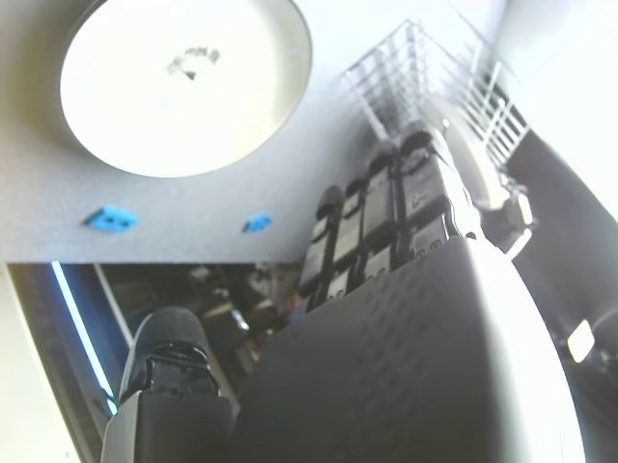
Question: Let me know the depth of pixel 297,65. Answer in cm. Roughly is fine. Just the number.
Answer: 27

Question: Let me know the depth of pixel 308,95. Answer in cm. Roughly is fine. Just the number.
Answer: 35

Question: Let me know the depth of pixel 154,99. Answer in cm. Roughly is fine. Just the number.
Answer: 25

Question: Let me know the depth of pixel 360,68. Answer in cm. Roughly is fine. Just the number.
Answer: 35

